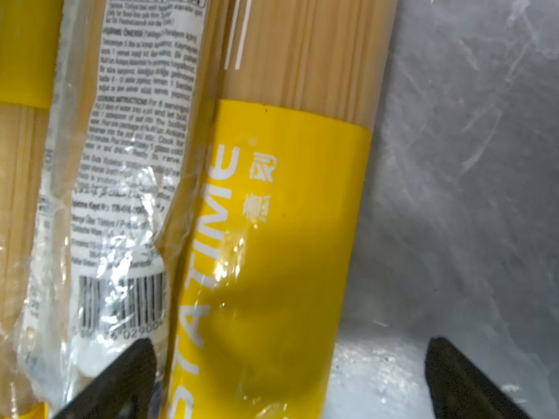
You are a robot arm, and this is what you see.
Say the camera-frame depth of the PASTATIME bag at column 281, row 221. 10.8 cm
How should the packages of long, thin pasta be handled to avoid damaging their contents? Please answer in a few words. Grip gently and avoid bending.
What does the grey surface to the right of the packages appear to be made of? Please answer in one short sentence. The grey surface appears to be made of metal.
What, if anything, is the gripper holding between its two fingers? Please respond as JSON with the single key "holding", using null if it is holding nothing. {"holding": null}
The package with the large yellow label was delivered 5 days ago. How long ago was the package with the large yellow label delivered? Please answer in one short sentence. The package was delivered 5 days ago.
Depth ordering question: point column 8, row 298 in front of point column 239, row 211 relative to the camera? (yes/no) No
